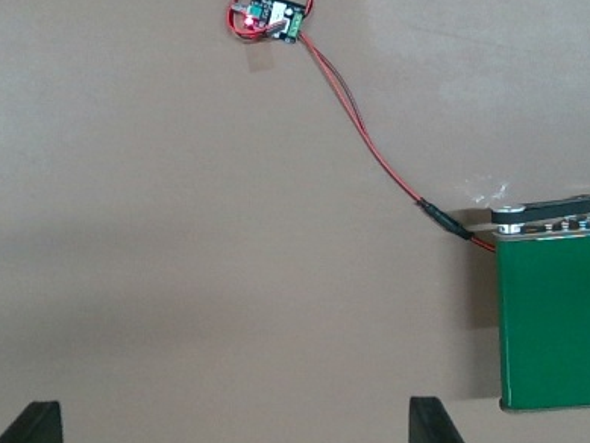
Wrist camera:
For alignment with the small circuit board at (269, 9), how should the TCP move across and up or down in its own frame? 0.3 cm to the right, then 19.1 cm up
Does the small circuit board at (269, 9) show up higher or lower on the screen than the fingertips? higher
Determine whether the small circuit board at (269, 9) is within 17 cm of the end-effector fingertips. no
